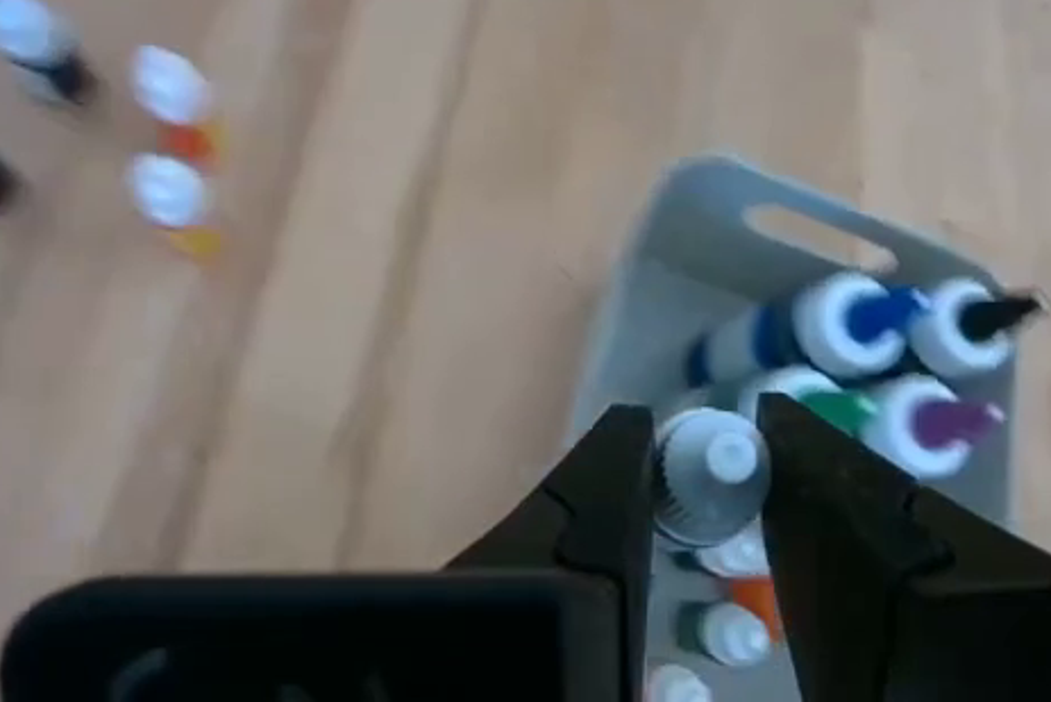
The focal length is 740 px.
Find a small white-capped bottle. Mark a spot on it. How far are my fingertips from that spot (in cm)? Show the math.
Where the fingertips would meet: at (704, 423), depth ≈ 10.9 cm
Small white-capped bottle: at (21, 28), depth ≈ 21.7 cm
Ahead = object depth − fingertip depth = 21.7 − 10.9 = 10.8 cm
Right of the fingertips ≈ -19.3 cm
Down from the fingertips ≈ -9.9 cm
Total distance = √(ahead² + right² + down²) = √(10.8² + (-19.3)² + (-9.9)²) = 24.2 cm
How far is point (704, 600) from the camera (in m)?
0.263
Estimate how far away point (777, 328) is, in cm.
22.2
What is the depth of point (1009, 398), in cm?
23.8
